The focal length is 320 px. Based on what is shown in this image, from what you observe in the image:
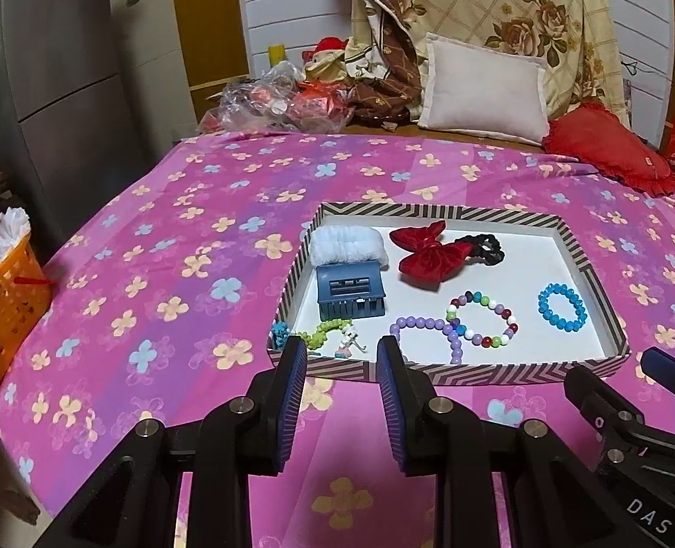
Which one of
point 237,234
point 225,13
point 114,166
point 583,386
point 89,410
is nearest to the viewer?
point 583,386

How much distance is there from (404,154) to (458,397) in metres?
0.505

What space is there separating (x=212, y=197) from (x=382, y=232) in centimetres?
33.0

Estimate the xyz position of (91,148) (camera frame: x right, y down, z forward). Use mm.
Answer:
(-990, -493, 912)

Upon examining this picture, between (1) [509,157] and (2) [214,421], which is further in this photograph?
(1) [509,157]

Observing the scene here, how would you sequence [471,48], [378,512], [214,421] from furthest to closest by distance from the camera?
[471,48] → [378,512] → [214,421]

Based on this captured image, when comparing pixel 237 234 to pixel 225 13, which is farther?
pixel 225 13

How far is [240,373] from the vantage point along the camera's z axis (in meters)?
0.273

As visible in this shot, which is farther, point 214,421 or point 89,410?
point 89,410

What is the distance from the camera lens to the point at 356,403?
0.800ft

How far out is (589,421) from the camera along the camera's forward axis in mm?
99

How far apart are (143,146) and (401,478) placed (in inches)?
74.82

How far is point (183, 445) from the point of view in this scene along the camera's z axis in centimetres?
6.7

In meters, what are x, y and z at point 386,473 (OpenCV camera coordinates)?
(0.035, 0.146, 0.198)

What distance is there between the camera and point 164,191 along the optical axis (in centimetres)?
58.7

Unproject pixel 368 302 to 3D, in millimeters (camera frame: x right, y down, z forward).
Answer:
(28, 26, 292)

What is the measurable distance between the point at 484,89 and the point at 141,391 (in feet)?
3.401

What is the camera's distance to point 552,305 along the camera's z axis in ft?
0.943

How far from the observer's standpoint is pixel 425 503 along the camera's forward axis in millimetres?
175

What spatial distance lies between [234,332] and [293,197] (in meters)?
0.271

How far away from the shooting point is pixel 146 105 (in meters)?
1.302

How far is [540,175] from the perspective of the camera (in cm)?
47.9

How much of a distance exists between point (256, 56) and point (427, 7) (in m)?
0.697
